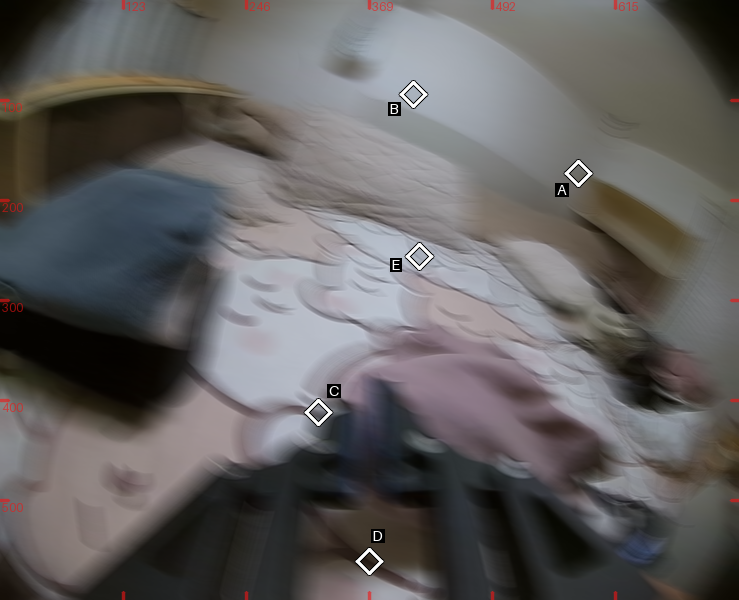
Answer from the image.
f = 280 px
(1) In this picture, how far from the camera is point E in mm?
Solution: 718
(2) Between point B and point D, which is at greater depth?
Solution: point B
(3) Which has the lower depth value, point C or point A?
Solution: point C
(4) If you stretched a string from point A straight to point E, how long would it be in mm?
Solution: 1399
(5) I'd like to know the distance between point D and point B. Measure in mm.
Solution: 1403
